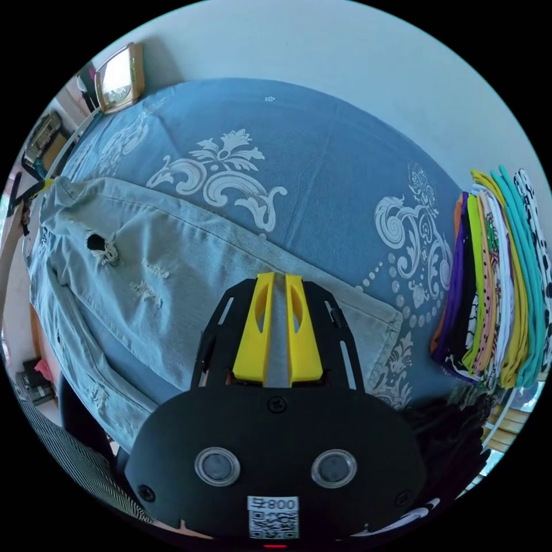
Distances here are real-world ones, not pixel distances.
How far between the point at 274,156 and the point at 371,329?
0.27 meters

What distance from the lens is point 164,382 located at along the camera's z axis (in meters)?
0.17

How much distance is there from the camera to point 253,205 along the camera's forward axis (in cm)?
19.3

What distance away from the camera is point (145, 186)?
0.610ft

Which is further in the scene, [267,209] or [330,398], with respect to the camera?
[267,209]

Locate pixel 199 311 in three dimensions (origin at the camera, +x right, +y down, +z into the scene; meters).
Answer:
(-0.093, 0.035, 0.176)

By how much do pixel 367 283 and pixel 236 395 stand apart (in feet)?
0.66

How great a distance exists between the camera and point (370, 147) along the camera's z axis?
20.8cm

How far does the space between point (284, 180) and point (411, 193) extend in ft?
0.78

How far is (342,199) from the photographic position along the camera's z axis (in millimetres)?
199

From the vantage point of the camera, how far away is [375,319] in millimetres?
179

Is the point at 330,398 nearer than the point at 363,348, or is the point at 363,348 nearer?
the point at 330,398

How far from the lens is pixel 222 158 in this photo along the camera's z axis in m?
0.19

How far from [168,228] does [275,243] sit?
5.78 inches

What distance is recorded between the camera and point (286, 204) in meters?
0.20

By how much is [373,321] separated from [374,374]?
0.07 m

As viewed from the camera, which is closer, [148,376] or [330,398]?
[330,398]

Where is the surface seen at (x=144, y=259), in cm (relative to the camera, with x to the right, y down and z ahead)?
(-18.1, -3.0, 17.4)

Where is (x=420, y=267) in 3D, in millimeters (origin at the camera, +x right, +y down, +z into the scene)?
(229, -22, 201)

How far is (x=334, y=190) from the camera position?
7.83 inches

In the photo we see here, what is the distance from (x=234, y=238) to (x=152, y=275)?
0.394ft
